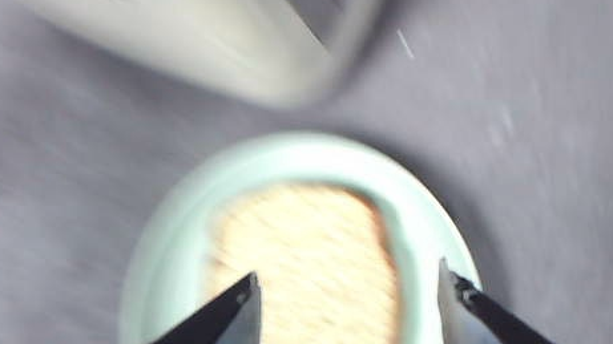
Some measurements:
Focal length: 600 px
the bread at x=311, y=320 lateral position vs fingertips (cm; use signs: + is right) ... -2.3
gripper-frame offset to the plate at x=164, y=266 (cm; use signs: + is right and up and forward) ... (-11.1, -10.6, 20.2)
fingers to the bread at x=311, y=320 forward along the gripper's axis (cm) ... 16.2
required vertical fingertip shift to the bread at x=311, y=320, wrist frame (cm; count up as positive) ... -11.5
